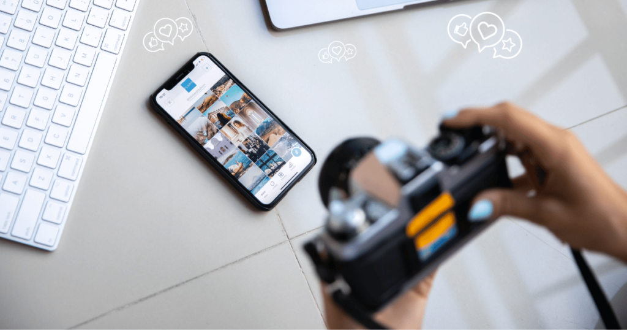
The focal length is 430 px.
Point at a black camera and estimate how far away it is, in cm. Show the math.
Position in the image: (400, 210)
Opposite edges: (321, 278), (493, 129)
Apparent size = √((493 − 321)² + (278 − 129)²) = 228 px
Physical size ≈ 12.9 cm
Depth = focal length × physical size / apparent size = 430 × 12.9 / 228 = 24.3 cm
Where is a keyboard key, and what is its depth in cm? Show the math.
Position in the image: (90, 103)
Opposite edges: (75, 151), (108, 54)
Apparent size = √((108 − 75)² + (151 − 54)²) = 102 px
Physical size ≈ 8.5 cm
Depth = focal length × physical size / apparent size = 430 × 8.5 / 102 = 35.8 cm
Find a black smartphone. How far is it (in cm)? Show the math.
Position in the image: (234, 130)
Opposite edges: (172, 75), (292, 186)
Apparent size = √((292 − 172)² + (186 − 75)²) = 163 px
Physical size ≈ 14.2 cm
Depth = focal length × physical size / apparent size = 430 × 14.2 / 163 = 37.5 cm
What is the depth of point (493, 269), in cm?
39.6
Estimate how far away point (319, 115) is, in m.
0.396
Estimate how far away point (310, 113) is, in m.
0.394
